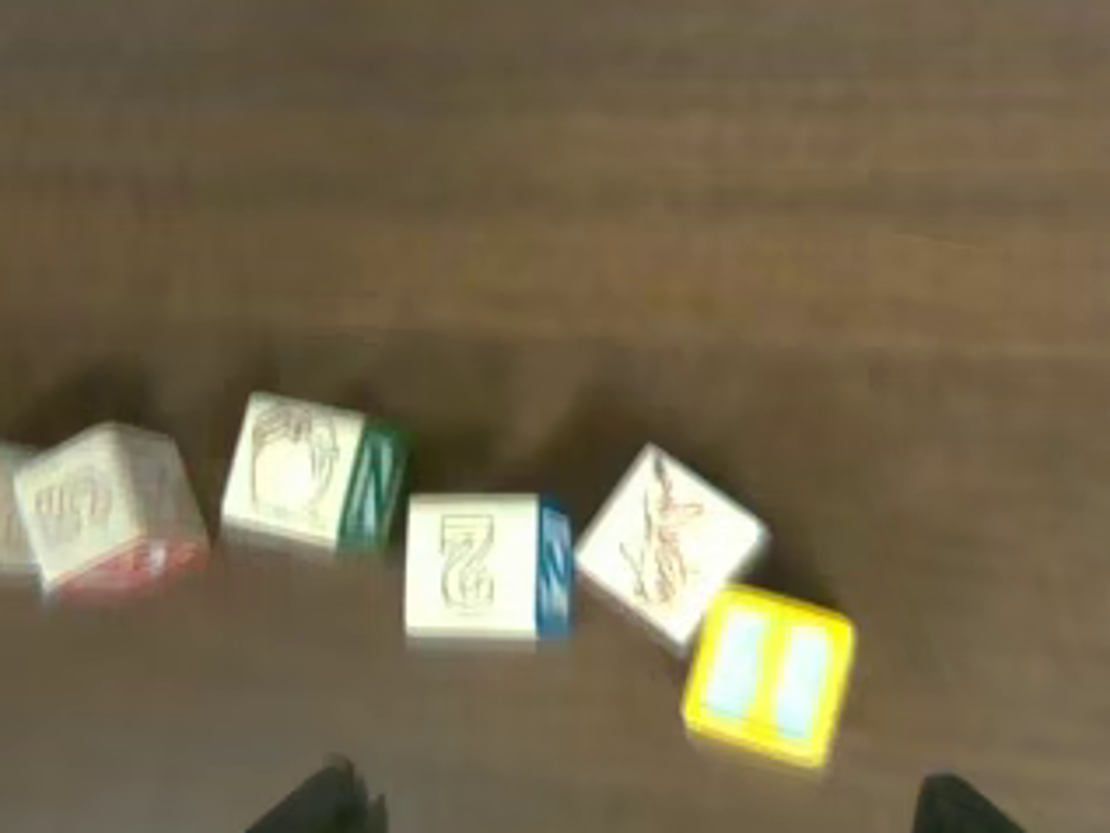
- How wide is the yellow cube from the gripper's point of view? A rough figure will do.
- 30 millimetres
- how wide would u say the pale block at 670,544 is
A rough figure will do.
- 31 millimetres
- Give me the range from the camera to the pale block at 670,544. A rough figure will do.
- 241 millimetres
